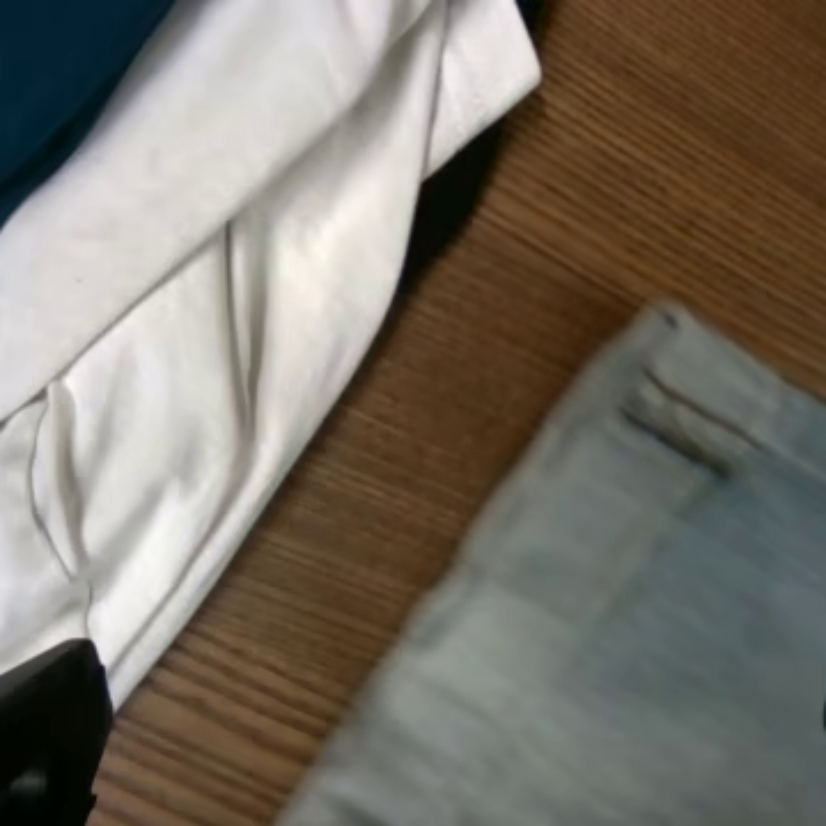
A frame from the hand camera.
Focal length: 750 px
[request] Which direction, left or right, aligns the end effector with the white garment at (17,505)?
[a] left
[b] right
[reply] a
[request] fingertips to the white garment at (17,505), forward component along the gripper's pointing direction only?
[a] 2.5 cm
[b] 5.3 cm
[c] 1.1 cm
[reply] b
